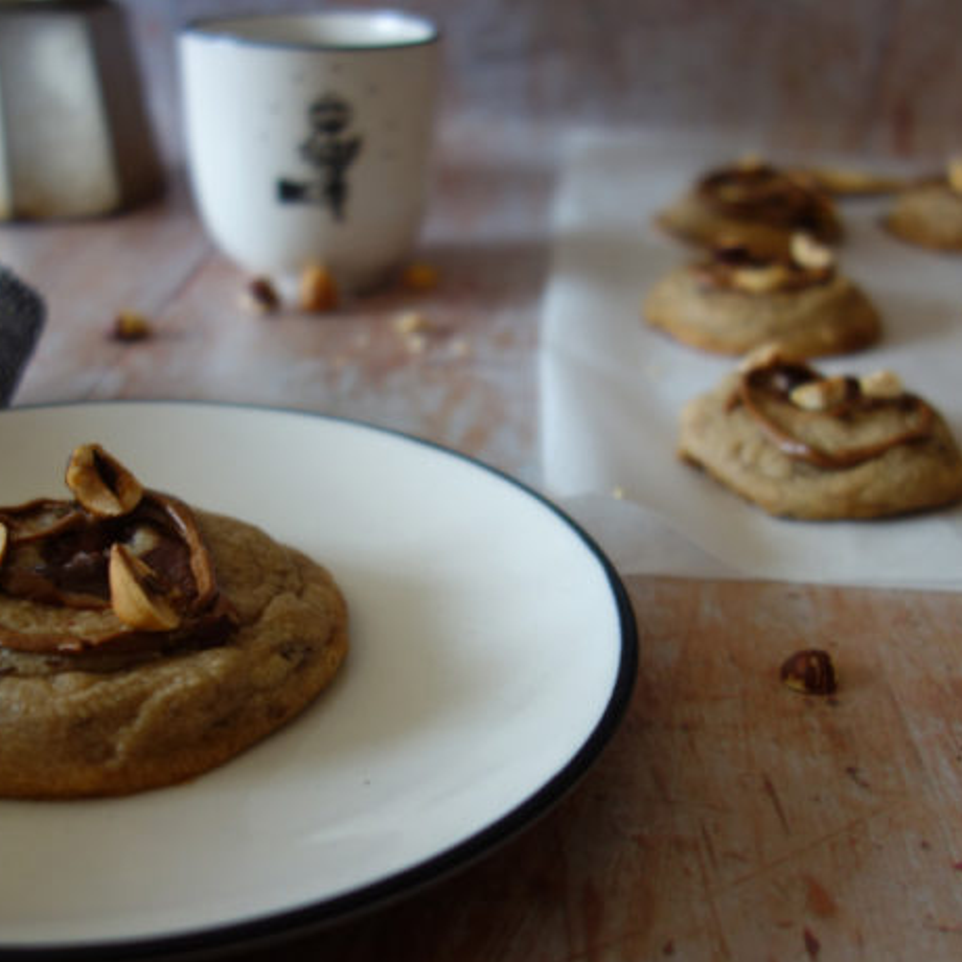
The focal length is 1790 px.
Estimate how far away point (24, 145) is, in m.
0.570
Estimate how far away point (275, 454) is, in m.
0.393
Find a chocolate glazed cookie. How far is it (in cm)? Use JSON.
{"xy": [822, 442], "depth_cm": 44.0}
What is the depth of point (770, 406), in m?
0.449
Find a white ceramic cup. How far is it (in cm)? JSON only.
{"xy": [312, 139], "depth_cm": 51.8}
